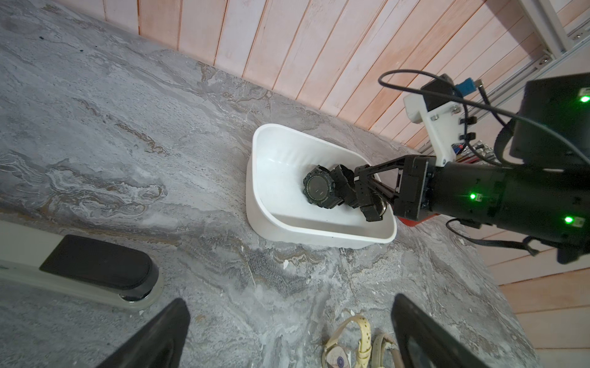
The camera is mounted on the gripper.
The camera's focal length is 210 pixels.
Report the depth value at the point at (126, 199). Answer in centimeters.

23 centimeters

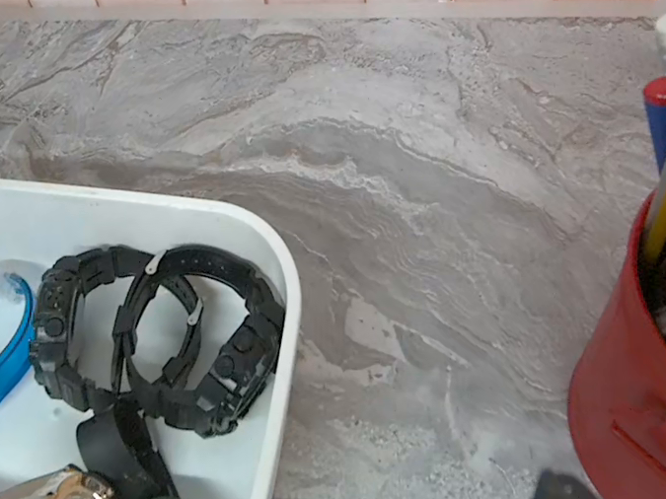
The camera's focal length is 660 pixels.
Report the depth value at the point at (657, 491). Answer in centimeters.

25 centimeters

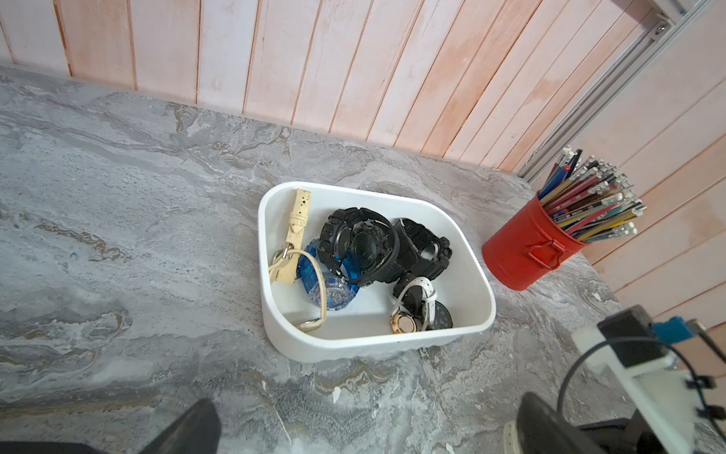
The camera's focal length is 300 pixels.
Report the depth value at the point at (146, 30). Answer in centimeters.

38 centimeters

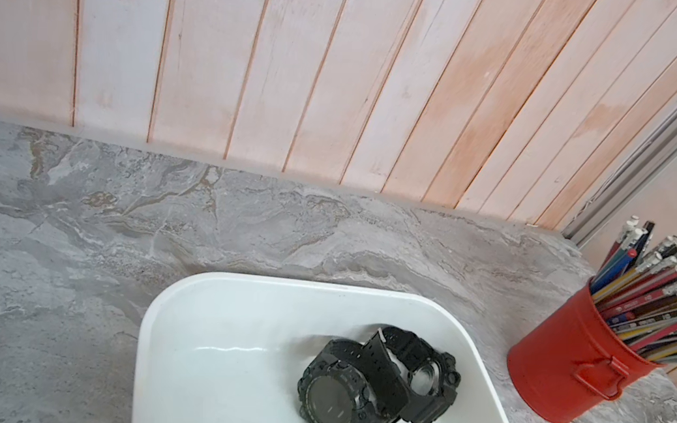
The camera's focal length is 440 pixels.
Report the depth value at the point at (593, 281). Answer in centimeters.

37 centimeters

